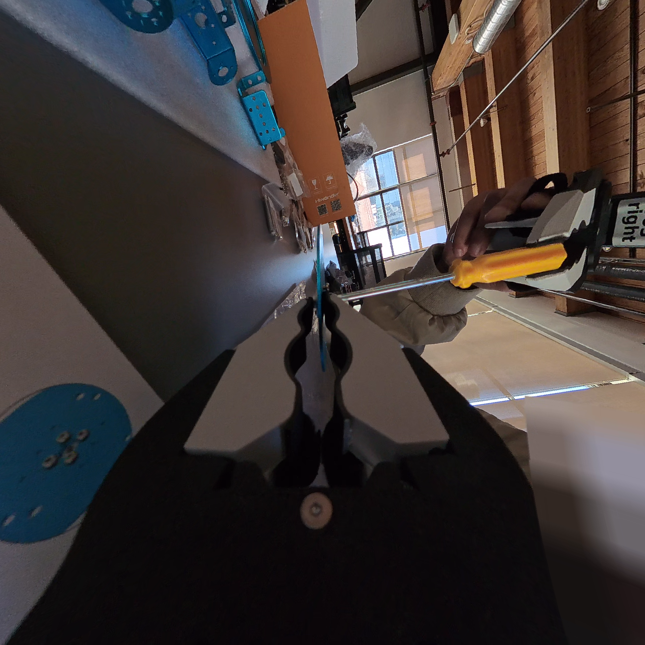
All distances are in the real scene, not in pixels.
Length of the straight line joining pixel (339, 225) and pixel (503, 144)?
Answer:
~3.43 m
Tell me how far it is between pixel (511, 159) and pixel (60, 27).
Answer:
~5.51 m
Not the pixel distance, the real one: how far is pixel (216, 57) from pixel (504, 77)?
Answer:
It comes to 5.53 m.
